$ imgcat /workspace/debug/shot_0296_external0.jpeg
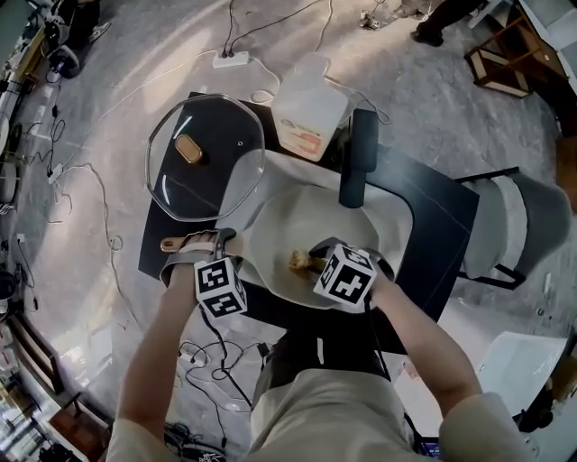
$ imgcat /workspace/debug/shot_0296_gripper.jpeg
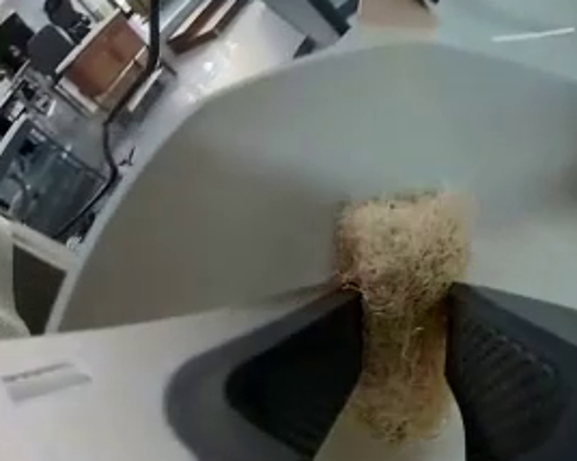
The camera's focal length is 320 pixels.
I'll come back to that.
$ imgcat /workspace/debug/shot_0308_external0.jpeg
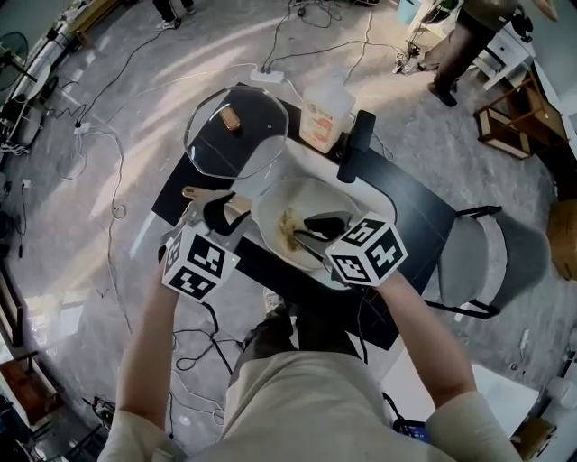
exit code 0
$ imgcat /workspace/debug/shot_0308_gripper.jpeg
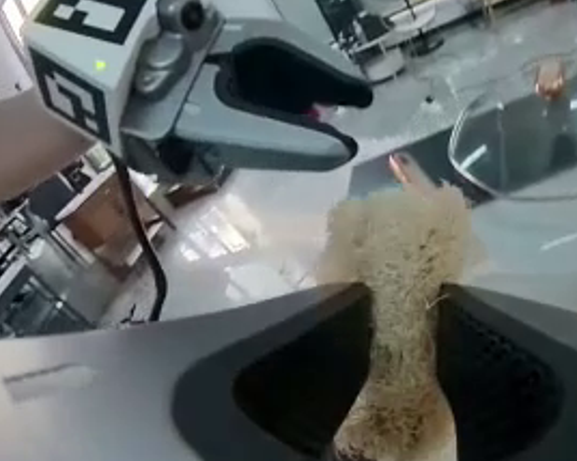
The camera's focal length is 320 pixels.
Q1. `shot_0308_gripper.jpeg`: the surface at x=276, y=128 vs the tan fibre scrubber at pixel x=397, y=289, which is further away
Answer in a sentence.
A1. Out of the surface at x=276, y=128 and the tan fibre scrubber at pixel x=397, y=289, the one further from the camera is the surface at x=276, y=128.

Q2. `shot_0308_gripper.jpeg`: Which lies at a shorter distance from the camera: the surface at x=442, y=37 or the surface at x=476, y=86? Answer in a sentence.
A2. Between the surface at x=442, y=37 and the surface at x=476, y=86, the lens is nearest to the surface at x=476, y=86.

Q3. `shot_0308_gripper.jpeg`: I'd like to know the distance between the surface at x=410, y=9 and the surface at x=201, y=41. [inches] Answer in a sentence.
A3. Taking depth into account, the surface at x=410, y=9 and the surface at x=201, y=41 are 138.6 inches apart.

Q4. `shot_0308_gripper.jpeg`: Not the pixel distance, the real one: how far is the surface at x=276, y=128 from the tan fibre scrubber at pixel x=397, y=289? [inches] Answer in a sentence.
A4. A string stretched from the surface at x=276, y=128 to the tan fibre scrubber at pixel x=397, y=289 would measure 3.5 inches.

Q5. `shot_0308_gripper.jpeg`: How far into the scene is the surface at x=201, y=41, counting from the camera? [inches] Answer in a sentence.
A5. The surface at x=201, y=41 sits 6.5 inches from the camera.

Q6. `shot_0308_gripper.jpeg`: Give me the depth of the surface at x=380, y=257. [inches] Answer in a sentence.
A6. The camera is separated from the surface at x=380, y=257 by 4.3 inches.

